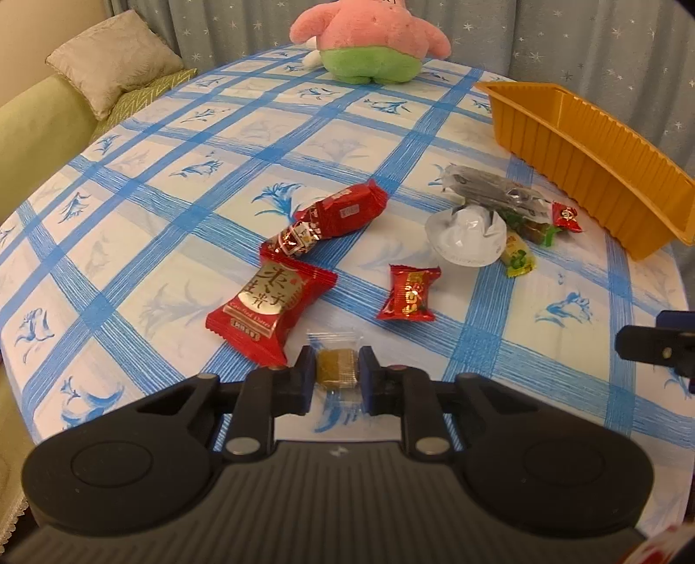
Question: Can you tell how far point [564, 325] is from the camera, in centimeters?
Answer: About 17.7 cm.

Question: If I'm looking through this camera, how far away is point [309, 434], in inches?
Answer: About 5.7 in.

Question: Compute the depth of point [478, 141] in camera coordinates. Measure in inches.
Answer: About 12.6 in.

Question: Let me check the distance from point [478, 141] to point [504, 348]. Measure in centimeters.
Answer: About 25.4 cm.

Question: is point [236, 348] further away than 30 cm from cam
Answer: No.

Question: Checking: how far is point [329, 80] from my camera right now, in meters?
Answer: About 0.451 m.

